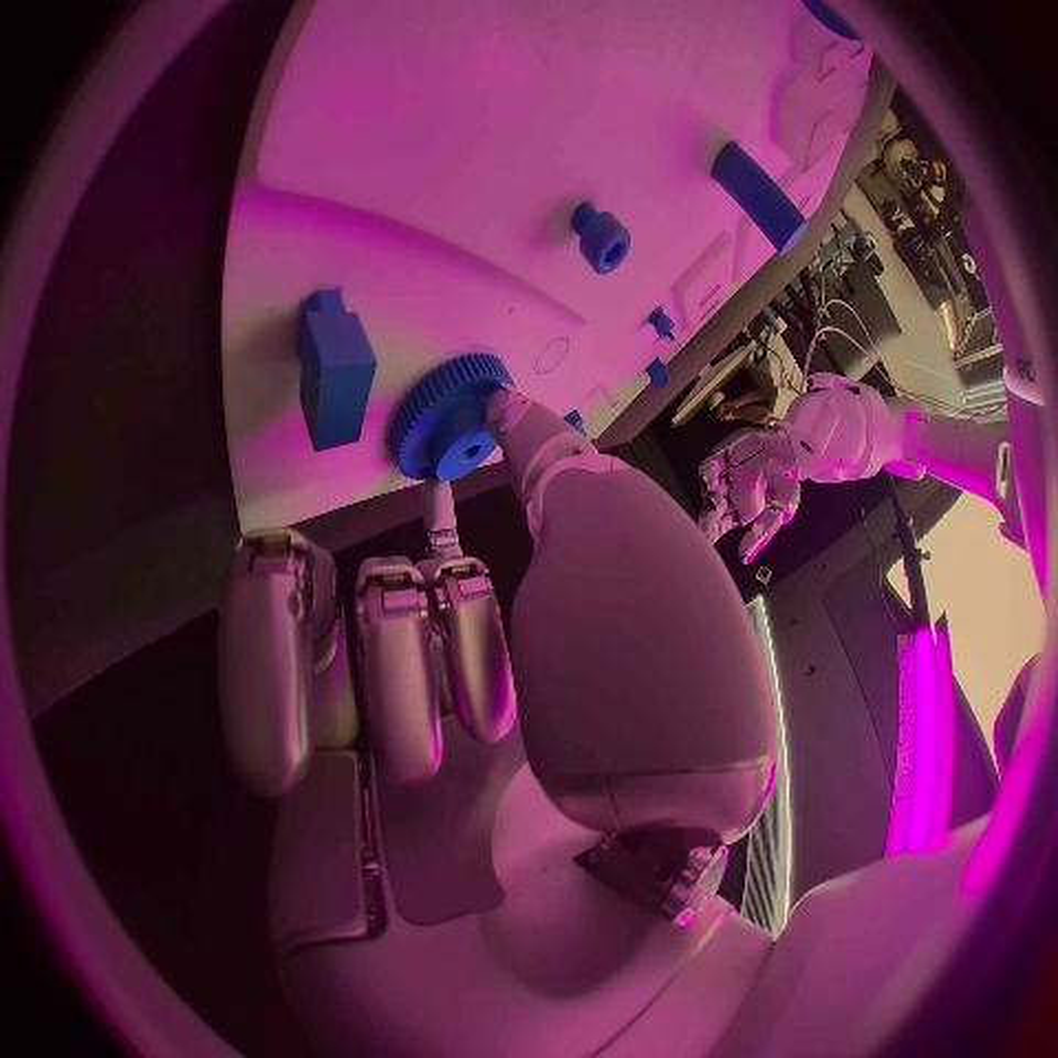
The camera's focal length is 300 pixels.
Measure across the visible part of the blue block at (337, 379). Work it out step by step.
Real size: about 3.2 cm
Opposite edges: (333, 289), (341, 445)
Apparent size = sqrt((341 - 333)^2 + (445 - 289)^2) = 156 px
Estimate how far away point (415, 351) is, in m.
0.091
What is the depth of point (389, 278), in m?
0.063
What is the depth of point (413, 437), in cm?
10.8
